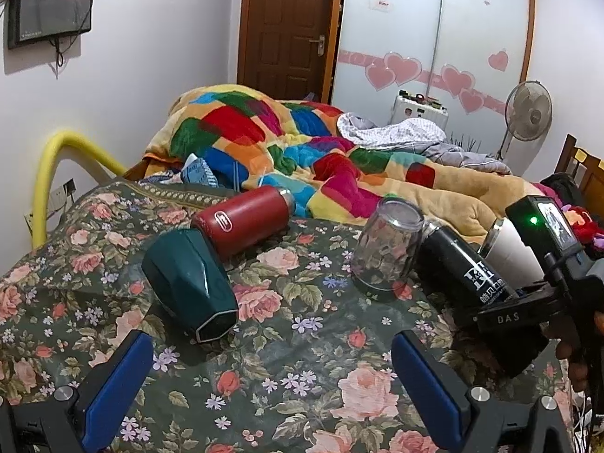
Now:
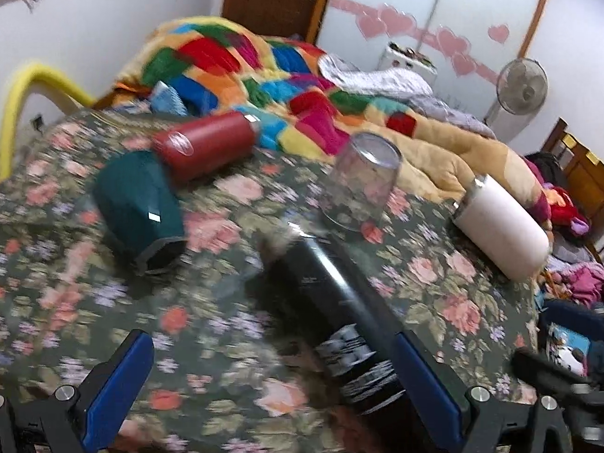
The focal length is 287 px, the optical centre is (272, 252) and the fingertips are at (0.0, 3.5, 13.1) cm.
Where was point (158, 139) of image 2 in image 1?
[200, 217]
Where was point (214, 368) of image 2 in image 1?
[265, 424]
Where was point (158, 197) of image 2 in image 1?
[206, 273]
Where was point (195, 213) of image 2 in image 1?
[240, 285]
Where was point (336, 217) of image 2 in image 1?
[369, 279]
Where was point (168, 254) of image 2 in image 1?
[219, 324]
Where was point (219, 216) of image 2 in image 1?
[262, 287]
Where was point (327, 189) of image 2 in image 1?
[358, 253]
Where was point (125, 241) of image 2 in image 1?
[177, 312]
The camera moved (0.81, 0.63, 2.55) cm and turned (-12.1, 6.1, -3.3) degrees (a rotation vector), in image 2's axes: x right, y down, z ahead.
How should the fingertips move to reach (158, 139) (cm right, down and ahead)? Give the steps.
Match in image 1: (200, 217)
Lens distortion: too large to triangulate
Depth by eye ≈ 24.3 cm
Right of the camera ≈ -10.8 cm
Down from the camera ≈ -10.7 cm
Offset = (right, down, depth) - fingertips = (-10.8, -10.7, 24.3) - (0.0, 3.5, 13.1) = (-10.8, -14.2, 11.2) cm
Between the fingers? no
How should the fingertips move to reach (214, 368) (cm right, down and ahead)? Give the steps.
Match in image 1: (265, 424)
Lens distortion: too large to triangulate
Depth by eye ≈ 18.8 cm
Right of the camera ≈ -4.1 cm
Down from the camera ≈ 8.2 cm
Offset = (right, down, depth) - fingertips = (-4.1, 8.2, 18.8) - (0.0, 3.5, 13.1) = (-4.1, 4.7, 5.7) cm
Between the fingers? no
